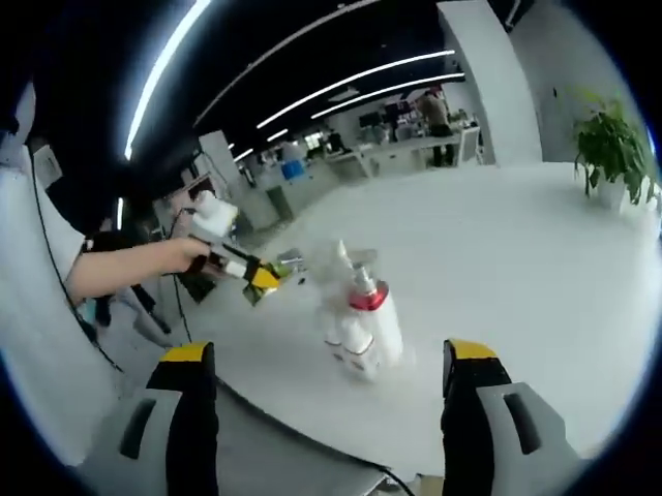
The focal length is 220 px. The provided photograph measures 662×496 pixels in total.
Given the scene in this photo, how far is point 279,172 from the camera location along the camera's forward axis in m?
3.257

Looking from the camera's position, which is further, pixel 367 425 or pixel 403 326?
pixel 403 326

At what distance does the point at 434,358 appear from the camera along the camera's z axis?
0.240 m

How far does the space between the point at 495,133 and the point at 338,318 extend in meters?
2.843

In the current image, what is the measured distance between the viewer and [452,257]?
401mm

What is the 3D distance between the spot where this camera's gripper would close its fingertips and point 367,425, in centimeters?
17.2

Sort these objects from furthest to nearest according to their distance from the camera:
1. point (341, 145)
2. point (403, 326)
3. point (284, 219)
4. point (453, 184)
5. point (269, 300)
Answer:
1. point (341, 145)
2. point (284, 219)
3. point (453, 184)
4. point (269, 300)
5. point (403, 326)

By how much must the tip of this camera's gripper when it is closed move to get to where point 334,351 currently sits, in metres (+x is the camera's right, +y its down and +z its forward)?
(-0.003, 0.069, 0.115)

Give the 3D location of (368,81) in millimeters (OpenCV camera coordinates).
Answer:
(974, -4014, 4054)

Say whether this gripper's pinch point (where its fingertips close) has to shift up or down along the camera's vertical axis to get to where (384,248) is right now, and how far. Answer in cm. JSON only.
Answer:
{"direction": "up", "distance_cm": 5.5}

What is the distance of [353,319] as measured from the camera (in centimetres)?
20.6

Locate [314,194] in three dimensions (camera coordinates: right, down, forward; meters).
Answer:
(-0.180, -0.734, 2.935)

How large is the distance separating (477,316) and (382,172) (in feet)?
7.863

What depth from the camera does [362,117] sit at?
15.638 ft

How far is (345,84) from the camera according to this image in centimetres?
404.9

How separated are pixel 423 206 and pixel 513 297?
482 millimetres

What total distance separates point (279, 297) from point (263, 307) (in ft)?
0.160

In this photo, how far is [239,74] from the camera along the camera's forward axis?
7.938 feet

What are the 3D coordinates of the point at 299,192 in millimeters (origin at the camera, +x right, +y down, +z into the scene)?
(-413, -802, 3068)

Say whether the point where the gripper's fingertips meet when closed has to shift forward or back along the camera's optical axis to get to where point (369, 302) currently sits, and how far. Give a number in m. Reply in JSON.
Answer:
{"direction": "forward", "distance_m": 0.080}

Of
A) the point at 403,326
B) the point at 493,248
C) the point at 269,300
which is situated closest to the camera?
the point at 403,326

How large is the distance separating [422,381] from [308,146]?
5.852 metres

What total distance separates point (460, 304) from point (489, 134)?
2692 millimetres

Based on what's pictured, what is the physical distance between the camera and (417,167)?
244.0 centimetres

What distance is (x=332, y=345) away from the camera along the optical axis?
23.5cm

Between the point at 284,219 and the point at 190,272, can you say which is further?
the point at 284,219

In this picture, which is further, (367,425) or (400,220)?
(400,220)
